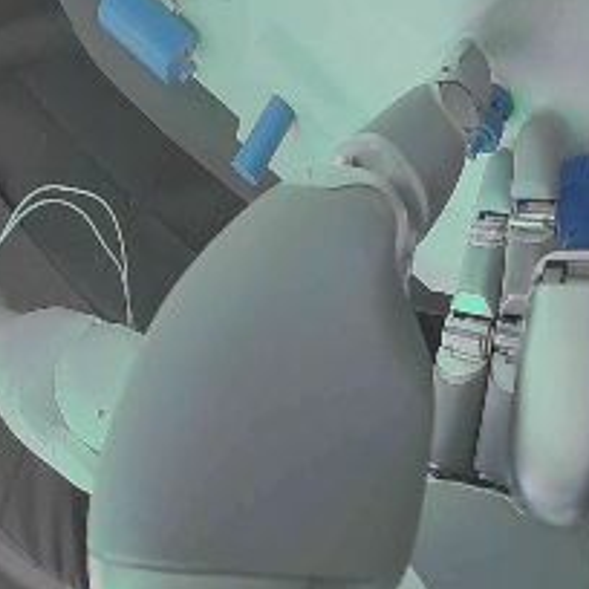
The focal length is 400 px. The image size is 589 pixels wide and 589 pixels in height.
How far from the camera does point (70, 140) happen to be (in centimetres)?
107.3

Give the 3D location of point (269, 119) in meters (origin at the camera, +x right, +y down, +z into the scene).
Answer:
(-0.014, -0.070, 0.192)

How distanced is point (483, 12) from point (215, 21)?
16.2cm

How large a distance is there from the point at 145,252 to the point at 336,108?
1043 mm

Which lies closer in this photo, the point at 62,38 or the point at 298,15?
the point at 298,15

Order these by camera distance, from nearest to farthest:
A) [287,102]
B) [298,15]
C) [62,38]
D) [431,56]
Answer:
1. [431,56]
2. [298,15]
3. [287,102]
4. [62,38]

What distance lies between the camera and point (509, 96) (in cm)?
10.7

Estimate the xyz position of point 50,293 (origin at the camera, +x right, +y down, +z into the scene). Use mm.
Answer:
(-716, 8, 1070)

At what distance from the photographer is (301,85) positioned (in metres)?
0.176

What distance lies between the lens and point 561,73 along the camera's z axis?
8.5 centimetres

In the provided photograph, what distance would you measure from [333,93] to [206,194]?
101.7 cm

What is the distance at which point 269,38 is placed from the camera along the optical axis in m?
0.171

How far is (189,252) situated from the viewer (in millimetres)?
1130

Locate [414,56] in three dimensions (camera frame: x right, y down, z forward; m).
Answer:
(0.038, -0.065, 0.119)

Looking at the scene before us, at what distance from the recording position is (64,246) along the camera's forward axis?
1.083 meters

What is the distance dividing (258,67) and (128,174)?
1.031 m

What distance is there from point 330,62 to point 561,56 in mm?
100

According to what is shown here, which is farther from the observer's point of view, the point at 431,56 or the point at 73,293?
the point at 73,293

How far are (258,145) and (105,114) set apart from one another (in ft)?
3.641

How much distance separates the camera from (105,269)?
1.113m

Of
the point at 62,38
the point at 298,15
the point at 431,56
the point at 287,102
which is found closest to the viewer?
the point at 431,56

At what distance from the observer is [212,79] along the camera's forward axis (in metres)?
0.277

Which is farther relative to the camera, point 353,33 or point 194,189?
point 194,189
